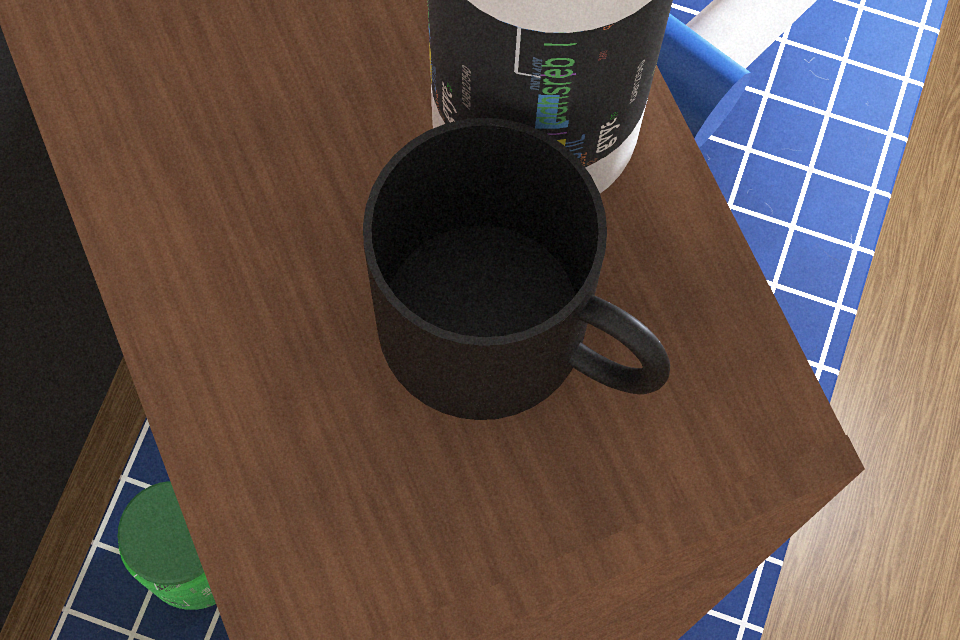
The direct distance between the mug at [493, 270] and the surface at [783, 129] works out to 0.83 m.
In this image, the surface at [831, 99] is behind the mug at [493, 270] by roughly 0.78 m.
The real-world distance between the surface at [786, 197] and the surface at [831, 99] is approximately 0.11 m.
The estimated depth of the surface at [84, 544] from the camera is 2.19 m.
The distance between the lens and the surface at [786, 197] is 1.39 m.
